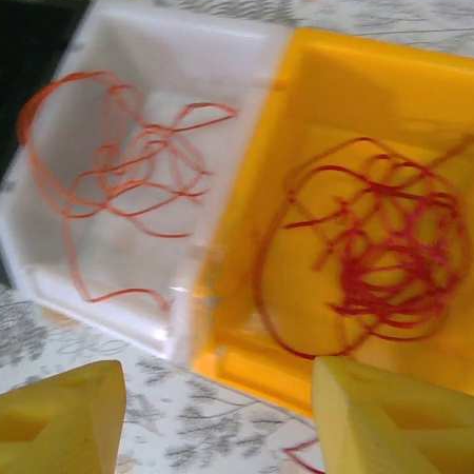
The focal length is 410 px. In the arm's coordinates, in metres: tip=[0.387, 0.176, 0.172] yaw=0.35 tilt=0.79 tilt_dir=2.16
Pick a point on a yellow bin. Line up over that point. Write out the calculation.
Yellow bin: pixel (369, 84)
Spot straight below the gripper: (271, 366)
Error right in the picture ≈ 0.060 m
Error up in the picture ≈ 0.131 m
Picture right, in the arm's axes = (cos(yaw), sin(yaw)) = (cos(0.35), sin(0.35)) = (0.939, 0.343)
Picture up, in the arm's axes = (-sin(yaw), cos(yaw)) = (-0.343, 0.939)
Move = error right × picture right + error up × picture up = 0.060 × (0.939, 0.343) + 0.131 × (-0.343, 0.939) = (0.011, 0.144) m
New position = tip + move = (0.387, 0.176) + (0.011, 0.144) = (0.398, 0.320) m
Distance to move = √(0.011² + 0.144²) = 0.144 m
Lined up to begin with (within 0.02 m)? 0.144 ≥ 0.02, so no
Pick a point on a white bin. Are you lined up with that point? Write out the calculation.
White bin: pixel (189, 63)
Spot straight below the gripper: (271, 366)
Error right in the picture ≈ -0.039 m
Error up in the picture ≈ 0.177 m
Picture right, in the arm's axes = (cos(yaw), sin(yaw)) = (cos(0.35), sin(0.35)) = (0.939, 0.343)
Picture up, in the arm's axes = (-sin(yaw), cos(yaw)) = (-0.343, 0.939)
Move = error right × picture right + error up × picture up = -0.039 × (0.939, 0.343) + 0.177 × (-0.343, 0.939) = (-0.097, 0.153) m
New position = tip + move = (0.387, 0.176) + (-0.097, 0.153) = (0.290, 0.329) m
Distance to move = √((-0.097)² + 0.153²) = 0.181 m
Lined up (within 0.02 m)? 0.181 ≥ 0.02, so no
